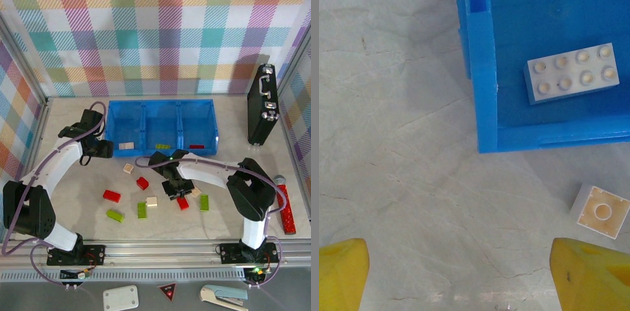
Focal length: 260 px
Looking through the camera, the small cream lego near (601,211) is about 20.0 centimeters away.
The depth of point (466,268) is 22.1 centimeters.
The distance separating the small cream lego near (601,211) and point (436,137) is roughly 14.4 centimeters.
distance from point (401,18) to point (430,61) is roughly 4.6 centimeters
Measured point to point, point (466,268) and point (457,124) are 12.6 centimeters apart.
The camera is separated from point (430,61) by 21.9 centimeters.
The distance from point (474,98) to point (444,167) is 10.7 centimeters.
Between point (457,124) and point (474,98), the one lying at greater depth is point (457,124).
